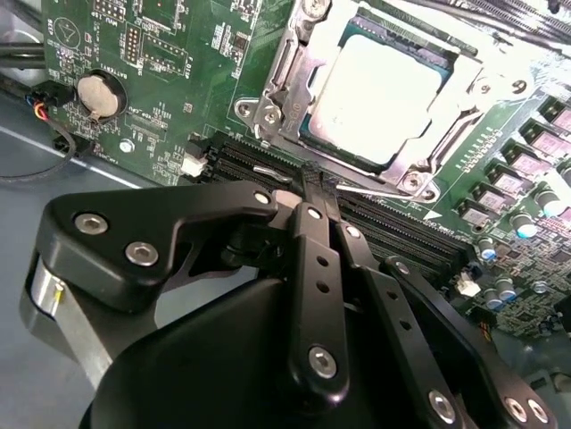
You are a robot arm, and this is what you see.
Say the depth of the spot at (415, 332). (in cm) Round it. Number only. 8
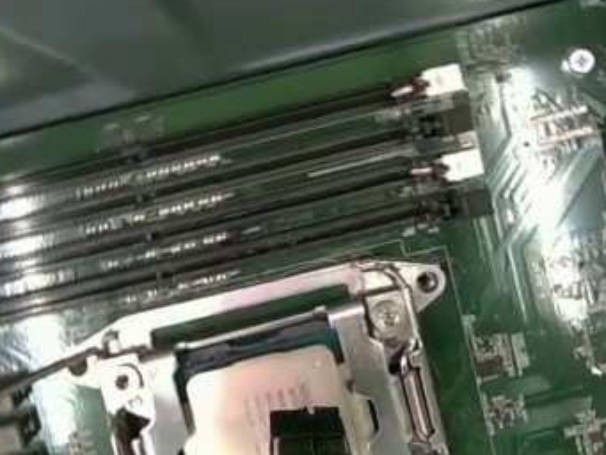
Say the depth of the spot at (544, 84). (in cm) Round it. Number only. 18
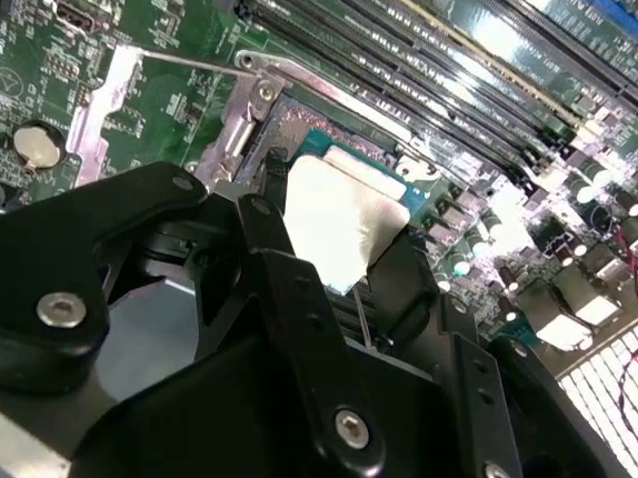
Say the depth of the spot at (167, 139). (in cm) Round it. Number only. 20
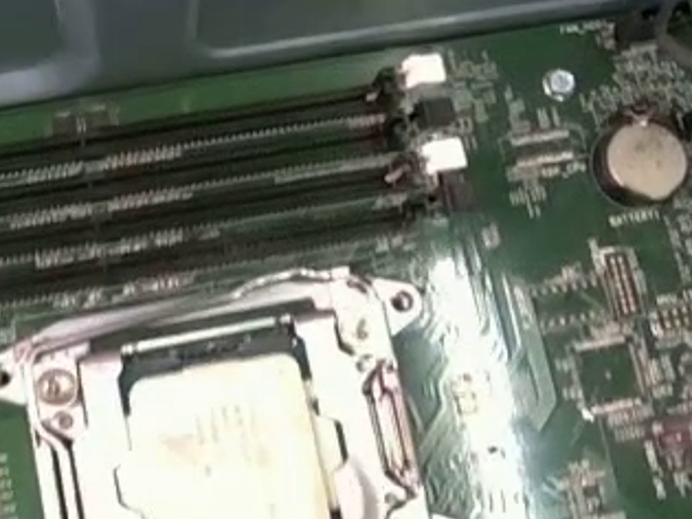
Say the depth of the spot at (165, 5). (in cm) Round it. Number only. 18
